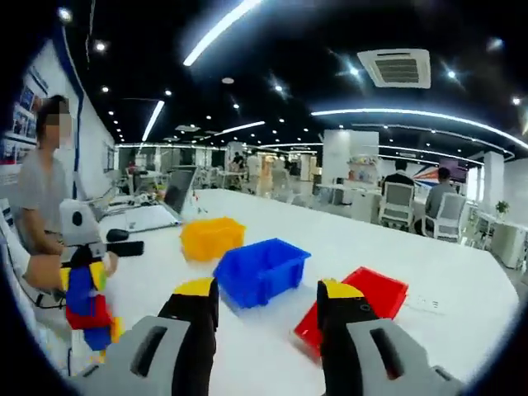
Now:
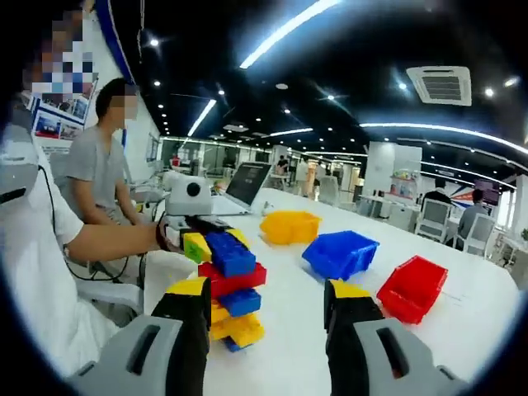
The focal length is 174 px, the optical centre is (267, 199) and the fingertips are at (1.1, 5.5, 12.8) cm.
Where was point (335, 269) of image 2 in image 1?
[248, 293]
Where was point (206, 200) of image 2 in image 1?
[91, 227]
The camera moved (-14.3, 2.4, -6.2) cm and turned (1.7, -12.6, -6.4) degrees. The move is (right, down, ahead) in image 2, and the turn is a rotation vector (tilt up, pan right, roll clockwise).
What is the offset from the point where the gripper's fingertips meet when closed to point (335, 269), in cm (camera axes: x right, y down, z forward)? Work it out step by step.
Same point in image 1: (248, 293)
Lens distortion: too large to triangulate
Depth by eye ≈ 31.8 cm
Right of the camera ≈ 13.8 cm
Down from the camera ≈ 14.3 cm
From the fingertips = (right, down, depth) − fingertips = (13.8, 14.3, 31.8) − (1.1, 5.5, 12.8) = (12.7, 8.8, 19.0) cm
Would the fingertips close on that exact spot? no
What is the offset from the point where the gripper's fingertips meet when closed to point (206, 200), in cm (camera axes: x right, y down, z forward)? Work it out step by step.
Same point in image 1: (91, 227)
Lens distortion: too large to triangulate
Depth by eye ≈ 27.5 cm
Right of the camera ≈ -10.1 cm
Down from the camera ≈ 0.2 cm
From the fingertips = (right, down, depth) − fingertips = (-10.1, 0.2, 27.5) − (1.1, 5.5, 12.8) = (-11.2, -5.3, 14.7) cm
Would the fingertips close on that exact spot? no
